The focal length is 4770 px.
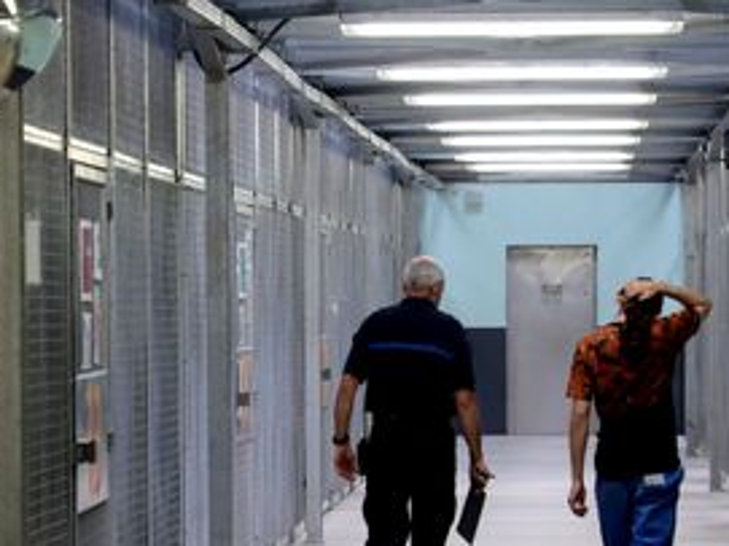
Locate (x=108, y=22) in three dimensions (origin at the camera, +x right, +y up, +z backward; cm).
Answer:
(-89, 87, -1661)

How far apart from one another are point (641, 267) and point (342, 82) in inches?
881

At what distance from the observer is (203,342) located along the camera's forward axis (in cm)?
2073

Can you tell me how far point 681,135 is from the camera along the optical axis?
34.9 m

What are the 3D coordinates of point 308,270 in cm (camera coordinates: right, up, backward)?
(-33, 2, -2748)

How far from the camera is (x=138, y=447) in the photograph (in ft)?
58.1

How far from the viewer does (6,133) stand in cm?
1222

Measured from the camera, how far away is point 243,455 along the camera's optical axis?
23.4 m

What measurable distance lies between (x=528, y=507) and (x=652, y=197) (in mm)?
17215

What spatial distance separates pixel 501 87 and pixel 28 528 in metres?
12.9

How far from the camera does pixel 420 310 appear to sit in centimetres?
1732

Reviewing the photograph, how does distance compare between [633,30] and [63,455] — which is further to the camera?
[633,30]

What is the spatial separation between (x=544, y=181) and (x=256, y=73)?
25058mm

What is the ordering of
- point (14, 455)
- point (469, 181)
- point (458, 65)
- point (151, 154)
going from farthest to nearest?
point (469, 181)
point (458, 65)
point (151, 154)
point (14, 455)

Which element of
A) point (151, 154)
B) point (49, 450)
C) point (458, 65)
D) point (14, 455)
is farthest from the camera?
point (458, 65)

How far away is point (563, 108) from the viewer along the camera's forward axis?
2964 centimetres

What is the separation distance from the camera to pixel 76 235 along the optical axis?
15.4 m

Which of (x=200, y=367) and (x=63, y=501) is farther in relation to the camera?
(x=200, y=367)

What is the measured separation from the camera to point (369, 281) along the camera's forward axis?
1429 inches

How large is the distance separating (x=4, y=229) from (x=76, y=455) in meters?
3.21

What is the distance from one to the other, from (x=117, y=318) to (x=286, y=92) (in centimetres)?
959

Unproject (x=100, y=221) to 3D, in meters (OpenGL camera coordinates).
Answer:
(-0.89, 0.17, -16.15)
